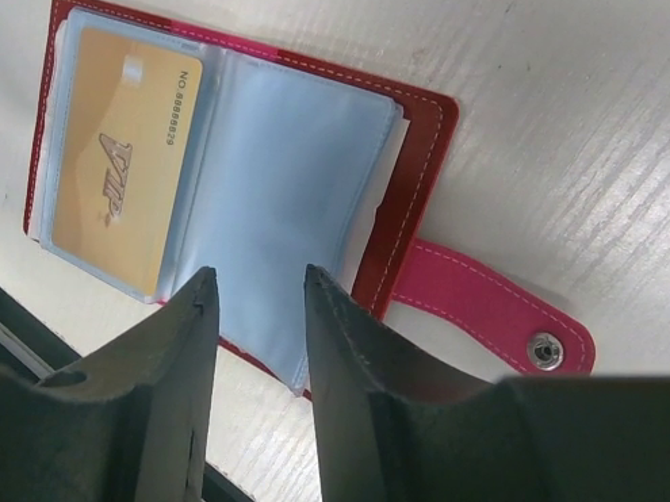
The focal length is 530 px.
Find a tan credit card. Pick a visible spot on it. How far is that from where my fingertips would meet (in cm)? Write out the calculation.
Where the fingertips would meet: pixel (261, 279), depth: about 14.9 cm
Tan credit card: pixel (134, 87), depth: about 18.3 cm
Ahead = object depth - fingertip depth = 18.3 - 14.9 = 3.4 cm
Right of the fingertips: about -4.4 cm
Down from the fingertips: about -6.2 cm
Total distance = sqrt(ahead^2 + right^2 + down^2) = sqrt(3.4^2 + (-4.4)^2 + (-6.2)^2) = 8.3 cm
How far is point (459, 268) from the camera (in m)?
0.156
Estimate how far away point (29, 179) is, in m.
0.226
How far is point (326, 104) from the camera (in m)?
0.159
